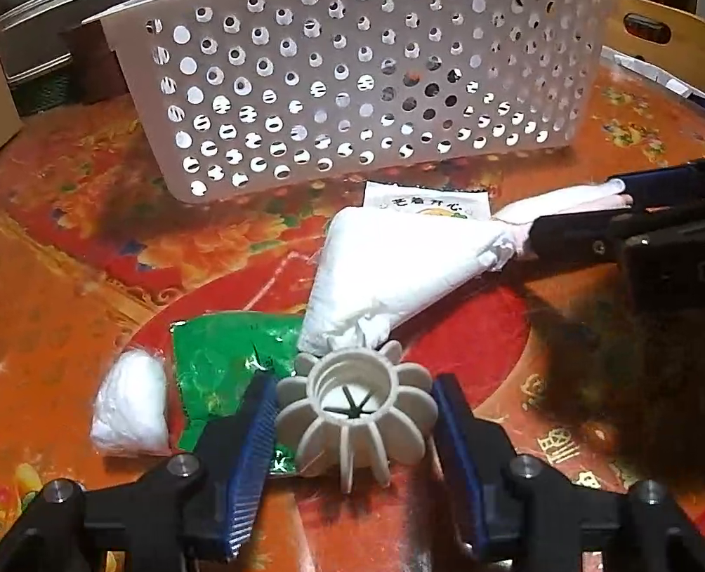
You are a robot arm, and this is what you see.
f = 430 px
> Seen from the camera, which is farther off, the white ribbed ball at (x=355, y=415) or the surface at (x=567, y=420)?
I think the surface at (x=567, y=420).
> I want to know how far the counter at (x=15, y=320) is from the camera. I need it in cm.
It's about 18.1cm away.
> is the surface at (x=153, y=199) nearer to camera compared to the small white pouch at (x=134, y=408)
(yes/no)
No
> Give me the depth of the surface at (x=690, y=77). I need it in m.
0.508m from the camera.
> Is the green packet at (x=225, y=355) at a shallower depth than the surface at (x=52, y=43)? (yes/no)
Yes
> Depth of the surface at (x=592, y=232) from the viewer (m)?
Approximately 0.137m.
